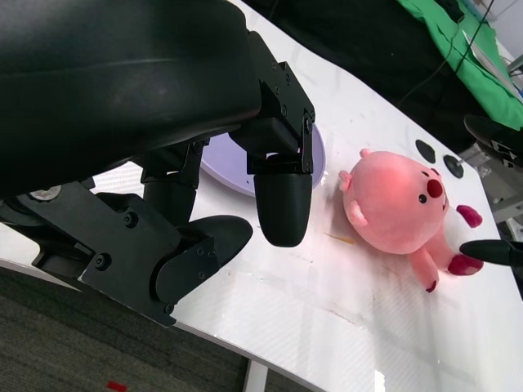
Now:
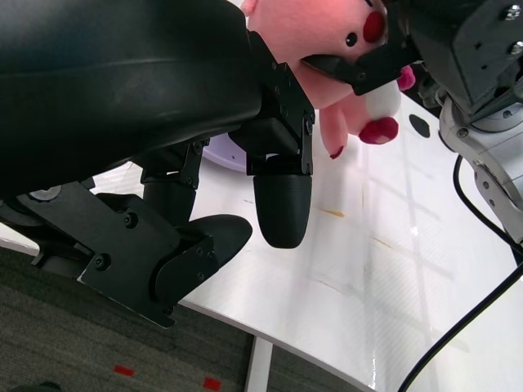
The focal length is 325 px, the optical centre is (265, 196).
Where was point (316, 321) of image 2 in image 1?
[326, 352]
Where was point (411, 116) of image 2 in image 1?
[417, 141]
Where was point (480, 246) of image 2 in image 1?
[485, 275]
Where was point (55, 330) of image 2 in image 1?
[48, 342]
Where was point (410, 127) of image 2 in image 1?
[417, 153]
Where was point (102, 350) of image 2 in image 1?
[95, 365]
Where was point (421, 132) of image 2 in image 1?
[427, 158]
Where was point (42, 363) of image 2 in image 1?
[32, 377]
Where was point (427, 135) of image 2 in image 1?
[433, 161]
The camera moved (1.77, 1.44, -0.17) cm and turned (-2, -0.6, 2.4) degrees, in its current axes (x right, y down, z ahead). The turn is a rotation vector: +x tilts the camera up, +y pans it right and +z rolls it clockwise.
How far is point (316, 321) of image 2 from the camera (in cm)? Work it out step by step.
In image 1: (326, 352)
Lens distortion: small
Without the rotation = (326, 352) rotated by (2, 0.6, -2.4) degrees = (335, 336)
Shift in x = 335 - 316 = 19 px
Pixels from centre = 335 - 265 = 70 px
Depth = (focal length * move right - pixels from centre * move ahead) / shift = (325 * 1.77 - 70 * (-0.17)) / 19 = (575.25 - (-11.9)) / 19 = 587.15 / 19 = 30.9 cm
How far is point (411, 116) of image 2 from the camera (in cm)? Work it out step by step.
In image 1: (417, 141)
Lens distortion: small
Without the rotation = (417, 141) rotated by (2, 0.6, -2.4) degrees = (420, 122)
Shift in x = 420 - 411 = 9 px, too small to triangulate
Depth ≈ 65.2 cm
